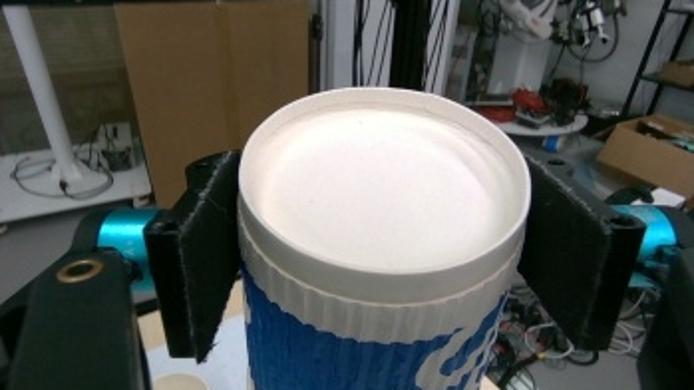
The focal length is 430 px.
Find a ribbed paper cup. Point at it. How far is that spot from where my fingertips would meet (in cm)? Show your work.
Where the fingertips would meet: pixel (374, 229), depth ≈ 11.2 cm
Ribbed paper cup: pixel (376, 295), depth ≈ 7.6 cm
Ahead = object depth - fingertip depth = 7.6 - 11.2 = -3.6 cm
Right of the fingertips ≈ -0.2 cm
Down from the fingertips ≈ 0.9 cm
Total distance = √(ahead² + right² + down²) = √((-3.6)² + (-0.2)² + 0.9²) = 3.7 cm
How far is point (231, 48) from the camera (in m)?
1.742
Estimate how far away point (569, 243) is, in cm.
8.4
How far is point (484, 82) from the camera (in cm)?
288.2
